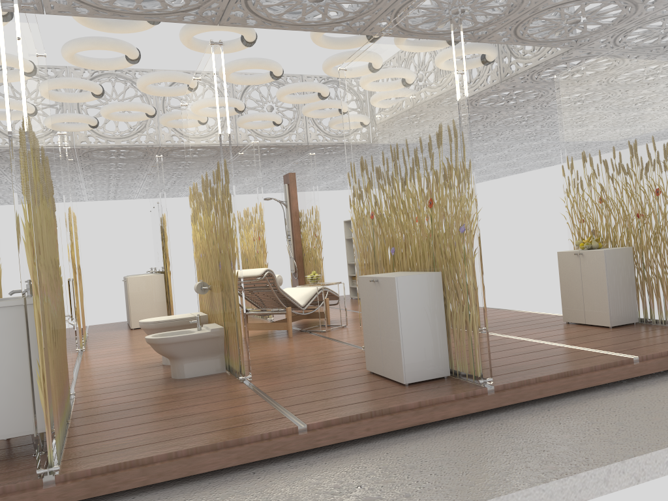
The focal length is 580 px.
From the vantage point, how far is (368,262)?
504cm

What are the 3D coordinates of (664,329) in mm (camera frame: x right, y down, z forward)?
(2898, 689, 5073)

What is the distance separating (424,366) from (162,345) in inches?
83.6

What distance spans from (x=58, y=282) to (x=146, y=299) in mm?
5299

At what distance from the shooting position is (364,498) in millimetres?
2553

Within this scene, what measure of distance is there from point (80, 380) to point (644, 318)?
5.14m

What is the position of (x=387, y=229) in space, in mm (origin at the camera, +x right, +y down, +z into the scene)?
(428, -171, 4661)

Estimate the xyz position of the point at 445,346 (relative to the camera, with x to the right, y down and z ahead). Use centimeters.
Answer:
(76, 66, 394)

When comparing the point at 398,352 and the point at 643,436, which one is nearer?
the point at 643,436

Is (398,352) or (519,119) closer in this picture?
(398,352)

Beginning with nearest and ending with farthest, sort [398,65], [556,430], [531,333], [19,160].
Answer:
[19,160] < [556,430] < [398,65] < [531,333]

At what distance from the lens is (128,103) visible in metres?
7.56

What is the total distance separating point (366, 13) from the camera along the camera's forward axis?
460 centimetres

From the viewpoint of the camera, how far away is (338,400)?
362 centimetres

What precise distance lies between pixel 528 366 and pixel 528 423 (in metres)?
0.76

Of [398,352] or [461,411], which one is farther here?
[398,352]

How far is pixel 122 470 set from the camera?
2.80m

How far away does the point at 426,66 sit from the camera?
3935 millimetres

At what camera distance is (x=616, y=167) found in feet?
18.2

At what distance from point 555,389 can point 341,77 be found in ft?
10.5

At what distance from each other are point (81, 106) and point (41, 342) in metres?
6.82

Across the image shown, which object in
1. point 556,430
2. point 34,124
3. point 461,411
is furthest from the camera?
point 461,411

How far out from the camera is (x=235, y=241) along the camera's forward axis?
14.6 feet
